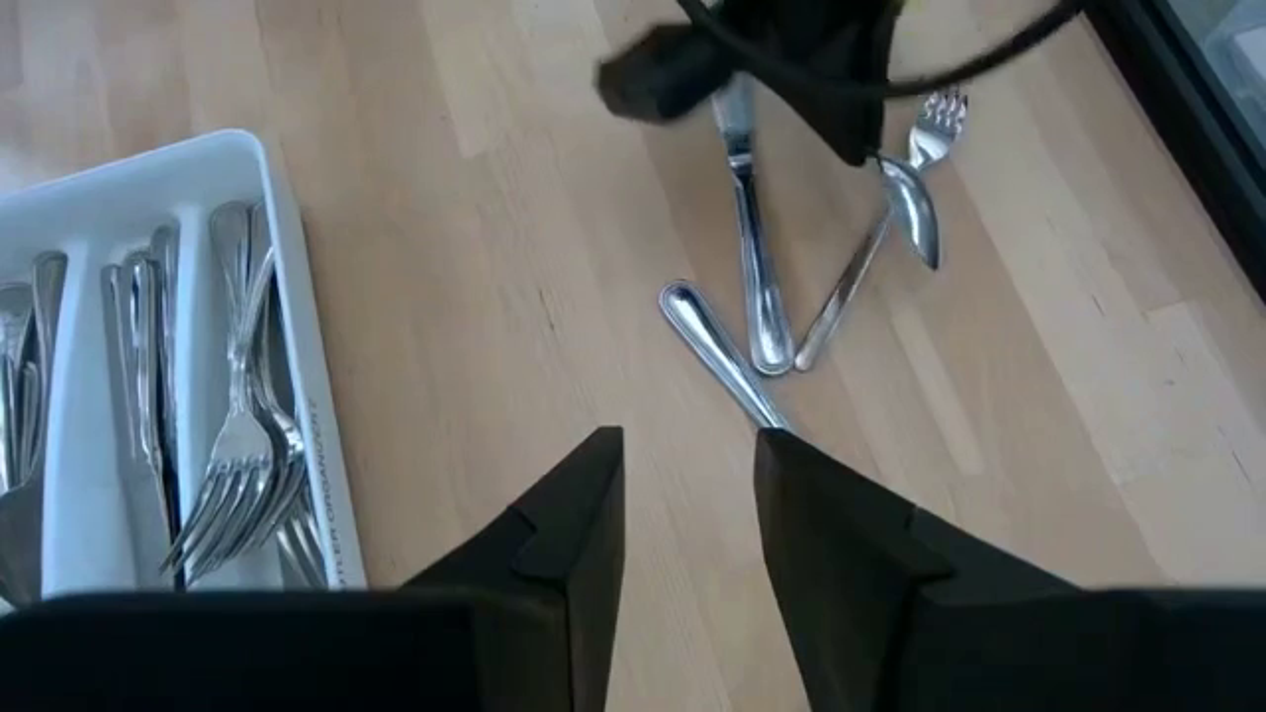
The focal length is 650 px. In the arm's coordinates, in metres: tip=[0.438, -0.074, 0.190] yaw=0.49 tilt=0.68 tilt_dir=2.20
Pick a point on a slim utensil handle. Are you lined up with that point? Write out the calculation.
Slim utensil handle: at (827, 319)
Spot straight below the gripper: (698, 527)
Offset right in the image ≈ 0.063 m
Offset up in the image ≈ 0.095 m
Image right, in the arm's axes = (cos(yaw), sin(yaw)) = (cos(0.49), sin(0.49)) = (0.882, 0.471)
Image up, in the arm's axes = (-sin(yaw), cos(yaw)) = (-0.471, 0.882)
Move = offset right × image right + offset up × image up = 0.063 × (0.882, 0.471) + 0.095 × (-0.471, 0.882) = (0.011, 0.113) m
Target = tip + move = (0.438, -0.074) + (0.011, 0.113) = (0.449, 0.039) m
Distance to move = √(0.011² + 0.113²) = 0.114 m
Lined up (within 0.02 m)? 0.114 ≥ 0.02, so no
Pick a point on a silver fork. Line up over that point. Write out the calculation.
Silver fork: at (942, 115)
Spot straight below the gripper: (698, 527)
Offset right in the image ≈ 0.129 m
Offset up in the image ≈ 0.202 m
Image right, in the arm's axes = (cos(yaw), sin(yaw)) = (cos(0.49), sin(0.49)) = (0.882, 0.471)
Image up, in the arm's axes = (-sin(yaw), cos(yaw)) = (-0.471, 0.882)
Move = offset right × image right + offset up × image up = 0.129 × (0.882, 0.471) + 0.202 × (-0.471, 0.882) = (0.019, 0.239) m
Target = tip + move = (0.438, -0.074) + (0.019, 0.239) = (0.457, 0.165) m
Distance to move = √(0.019² + 0.239²) = 0.240 m
Lined up to begin with (within 0.02 m)? 0.240 ≥ 0.02, so no
